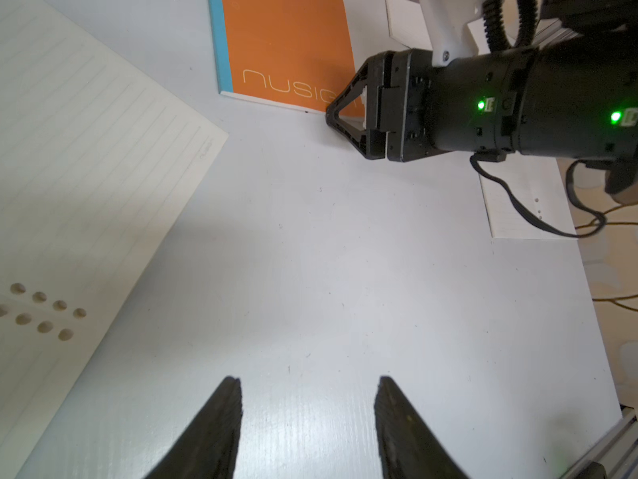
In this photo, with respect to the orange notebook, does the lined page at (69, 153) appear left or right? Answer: left
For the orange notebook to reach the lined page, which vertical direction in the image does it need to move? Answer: down
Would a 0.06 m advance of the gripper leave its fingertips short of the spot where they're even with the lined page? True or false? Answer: true
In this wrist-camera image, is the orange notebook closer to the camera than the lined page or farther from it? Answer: farther
